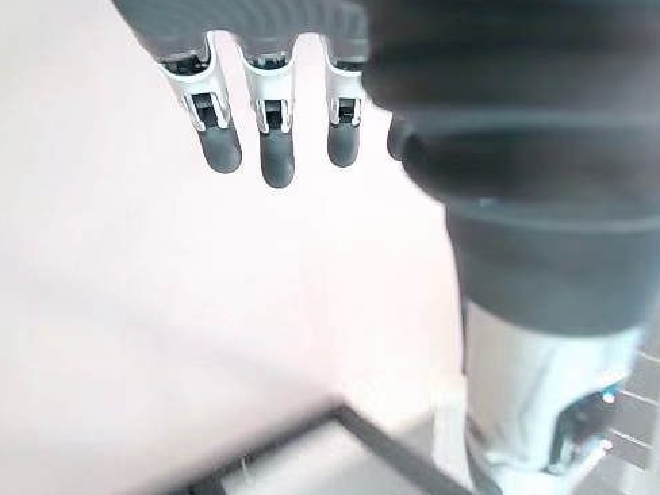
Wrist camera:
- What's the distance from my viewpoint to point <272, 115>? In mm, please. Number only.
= 186
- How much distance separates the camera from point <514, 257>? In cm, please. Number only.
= 6.8
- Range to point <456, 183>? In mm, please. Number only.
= 61
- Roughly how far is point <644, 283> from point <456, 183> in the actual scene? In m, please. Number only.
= 0.035
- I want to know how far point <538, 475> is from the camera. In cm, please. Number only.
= 9.7
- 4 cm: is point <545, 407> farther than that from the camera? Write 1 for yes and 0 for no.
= 1
